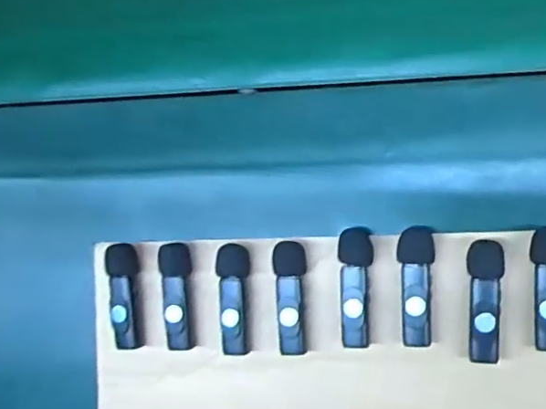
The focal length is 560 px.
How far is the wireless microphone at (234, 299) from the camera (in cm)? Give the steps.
Edges: (232, 243), (232, 355)
True span across the view ≈ 6.5 cm
Apparent span = 355 − 243 = 112 px
Depth = focal length × true span ÷ apparent span = 560 × 6.5 ÷ 112 = 32.5 cm
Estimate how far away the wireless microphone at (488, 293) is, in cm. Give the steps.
Edges: (485, 239), (485, 363)
True span across the view ≈ 6.6 cm
Apparent span = 363 − 239 = 124 px
Depth = focal length × true span ÷ apparent span = 560 × 6.6 ÷ 124 = 29.8 cm
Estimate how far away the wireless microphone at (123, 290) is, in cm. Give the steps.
Edges: (120, 243), (125, 349)
True span across the view ≈ 6.5 cm
Apparent span = √((125 − 120)² + (349 − 243)²) = 106 px
Depth = focal length × true span ÷ apparent span = 560 × 6.5 ÷ 106 = 34.3 cm
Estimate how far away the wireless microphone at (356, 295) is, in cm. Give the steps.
Edges: (356, 227), (355, 348)
True span across the view ≈ 6.8 cm
Apparent span = √((356 − 355)² + (348 − 227)²) = 121 px
Depth = focal length × true span ÷ apparent span = 560 × 6.8 ÷ 121 = 31.5 cm
